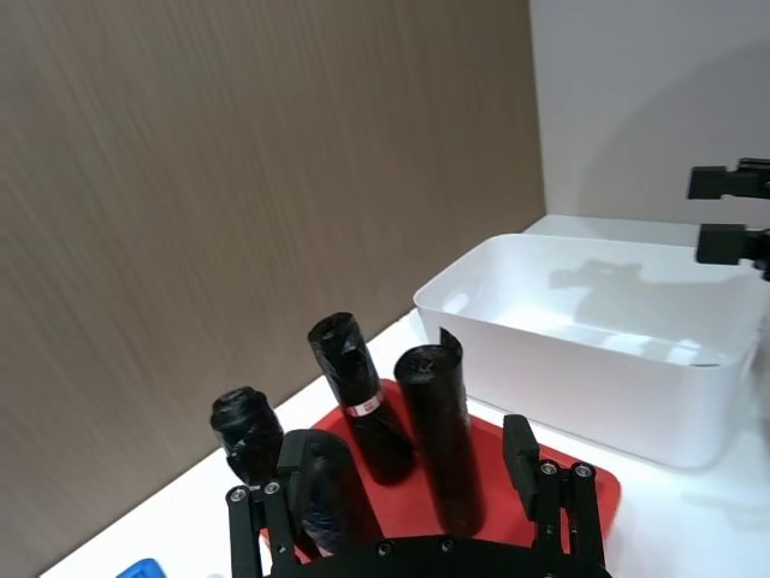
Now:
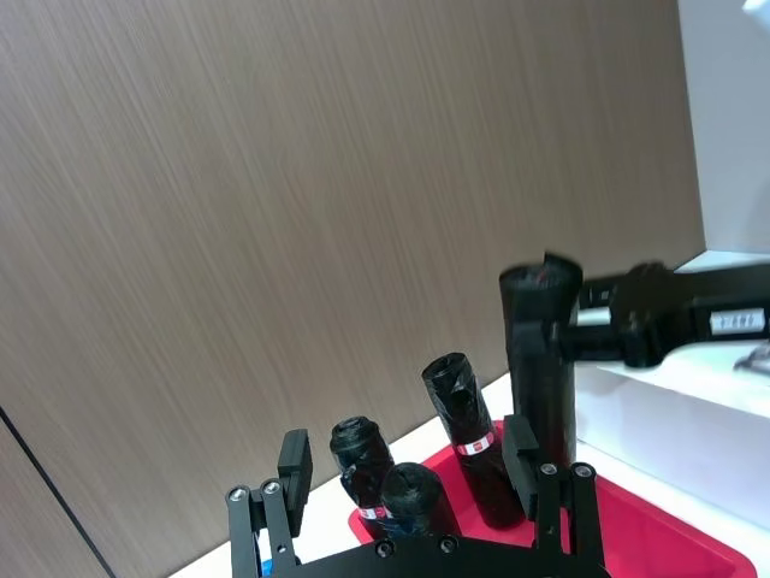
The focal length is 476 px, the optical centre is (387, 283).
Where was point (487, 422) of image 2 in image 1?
[376, 380]
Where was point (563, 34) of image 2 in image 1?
out of view
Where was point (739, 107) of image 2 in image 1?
[576, 84]
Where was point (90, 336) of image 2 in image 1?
out of view
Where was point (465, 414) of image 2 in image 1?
[354, 375]
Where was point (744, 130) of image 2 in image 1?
[580, 105]
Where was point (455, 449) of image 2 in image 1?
[344, 411]
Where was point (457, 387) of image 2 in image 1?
[347, 347]
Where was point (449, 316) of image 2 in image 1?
[323, 277]
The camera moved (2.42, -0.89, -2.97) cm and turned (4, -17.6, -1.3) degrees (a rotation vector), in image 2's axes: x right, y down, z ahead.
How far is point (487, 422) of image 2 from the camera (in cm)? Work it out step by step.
Match in image 1: (376, 380)
Lens distortion: small
Corrected for the turn = (376, 380) rotated by (-4, 17.6, 1.3) degrees = (524, 422)
Parallax in x = 524 - 487 = 37 px
Pixels from centre = 524 - 387 = 137 px
Depth = (focal length * move right - pixels from centre * move ahead) / parallax = (476 * 2.42 - 137 * (-2.97)) / 37 = (1151.92 - (-406.89)) / 37 = 1558.81 / 37 = 42.1 cm
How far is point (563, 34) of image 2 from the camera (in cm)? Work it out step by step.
Match in image 1: out of view, so can't triangulate
Depth by eye ~ 65.3 cm
